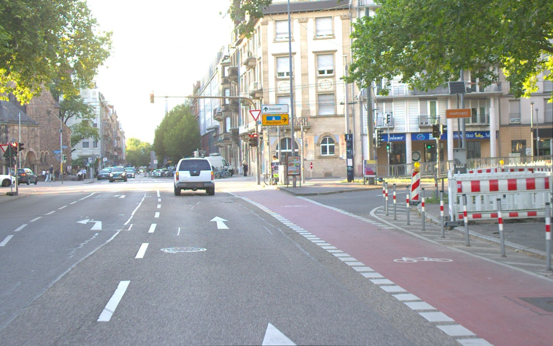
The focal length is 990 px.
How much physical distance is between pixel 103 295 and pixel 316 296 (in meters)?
2.39

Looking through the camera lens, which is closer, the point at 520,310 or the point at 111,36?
the point at 520,310

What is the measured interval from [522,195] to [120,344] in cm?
1727

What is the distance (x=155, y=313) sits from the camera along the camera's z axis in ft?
32.1

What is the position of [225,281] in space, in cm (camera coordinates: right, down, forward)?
(-61, 139, 1231)

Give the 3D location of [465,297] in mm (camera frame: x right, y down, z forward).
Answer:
(2111, 1410, 10944)

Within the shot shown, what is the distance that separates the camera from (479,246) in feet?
57.3

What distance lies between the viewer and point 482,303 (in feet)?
34.0

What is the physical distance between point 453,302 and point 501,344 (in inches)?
86.5

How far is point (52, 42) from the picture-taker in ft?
165

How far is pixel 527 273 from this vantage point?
43.3ft

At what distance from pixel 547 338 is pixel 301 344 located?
219 cm

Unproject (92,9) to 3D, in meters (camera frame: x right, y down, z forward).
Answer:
(-10.59, -9.21, 57.44)

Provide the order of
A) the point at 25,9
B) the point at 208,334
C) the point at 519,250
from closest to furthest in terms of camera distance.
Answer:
the point at 208,334, the point at 519,250, the point at 25,9

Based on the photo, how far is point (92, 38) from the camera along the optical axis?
57751 millimetres

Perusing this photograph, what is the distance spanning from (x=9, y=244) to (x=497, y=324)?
35.3 feet

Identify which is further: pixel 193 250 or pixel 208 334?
pixel 193 250

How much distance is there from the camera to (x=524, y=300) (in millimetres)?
10539

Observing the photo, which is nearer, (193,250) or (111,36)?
(193,250)

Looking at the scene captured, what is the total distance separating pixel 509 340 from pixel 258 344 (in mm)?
2140

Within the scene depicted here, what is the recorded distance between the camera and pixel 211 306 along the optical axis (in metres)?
10.3

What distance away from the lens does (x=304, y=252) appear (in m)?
16.1

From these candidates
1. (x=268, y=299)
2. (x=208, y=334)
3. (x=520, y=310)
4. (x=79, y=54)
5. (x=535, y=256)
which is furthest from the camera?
(x=79, y=54)
